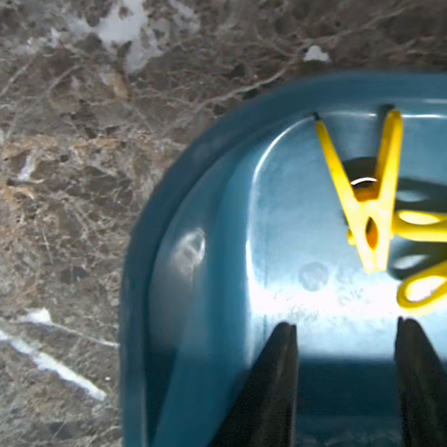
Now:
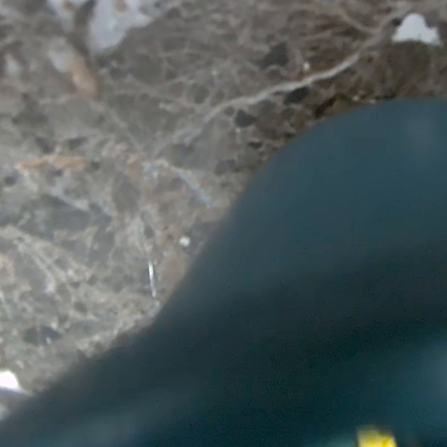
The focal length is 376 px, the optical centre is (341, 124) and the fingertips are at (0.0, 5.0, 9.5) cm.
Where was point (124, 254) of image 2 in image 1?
[138, 206]
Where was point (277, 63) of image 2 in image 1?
[238, 76]
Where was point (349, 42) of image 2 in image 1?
[279, 62]
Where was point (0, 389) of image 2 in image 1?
[35, 324]
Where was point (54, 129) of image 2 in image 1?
[99, 121]
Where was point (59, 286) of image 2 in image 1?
[91, 233]
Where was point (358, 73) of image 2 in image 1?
[285, 79]
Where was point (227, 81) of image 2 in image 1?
[208, 87]
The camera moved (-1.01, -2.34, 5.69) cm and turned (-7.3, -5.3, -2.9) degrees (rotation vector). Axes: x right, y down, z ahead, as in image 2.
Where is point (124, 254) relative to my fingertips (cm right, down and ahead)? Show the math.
In image 1: (138, 206)
Lens distortion: small
Corrected for the turn = (138, 206) rotated by (7.3, 5.3, 2.9) degrees = (181, 146)
Parallax in y = 146 - 254 = -108 px
Pixels from centre = 146 - 124 = 22 px
Depth = (focal length * move down - pixels from centre * move ahead) / parallax = (376 * (-2.34) - 22 * 5.69) / (-108) = (-879.84 - 125.18) / (-108) = -1005.02 / (-108) = 9.3 cm
Right of the camera ~ -5.4 cm
Down from the camera ~ 3.0 cm
Offset = (right, down, depth) - fingertips = (-5.4, 3.0, 9.3) - (0.0, 5.0, 9.5) = (-5.4, -2.0, -0.2) cm
Between the fingers? no
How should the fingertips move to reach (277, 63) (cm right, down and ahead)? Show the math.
In image 1: (238, 76)
Lens distortion: small
Corrected for the turn = (238, 76) rotated by (7.3, 5.3, 2.9) degrees = (276, 23)
Parallax in y = 23 - 63 = -40 px
Pixels from centre = 23 - 124 = -101 px
Depth = (focal length * move down - pixels from centre * move ahead) / parallax = (376 * (-2.34) - (-101) * 5.69) / (-40) = (-879.84 - (-574.69)) / (-40) = -305.15 / (-40) = 7.6 cm
Right of the camera = (x - centre x) * depth / focal length = (277 - 341) * 7.6 / 376 = -1.3 cm
Down from the camera = (y - centre y) * depth / focal length = (63 - 124) * 7.6 / 376 = -1.2 cm
Offset = (right, down, depth) - fingertips = (-1.3, -1.2, 7.6) - (0.0, 5.0, 9.5) = (-1.3, -6.2, -1.9) cm
Between the fingers? no
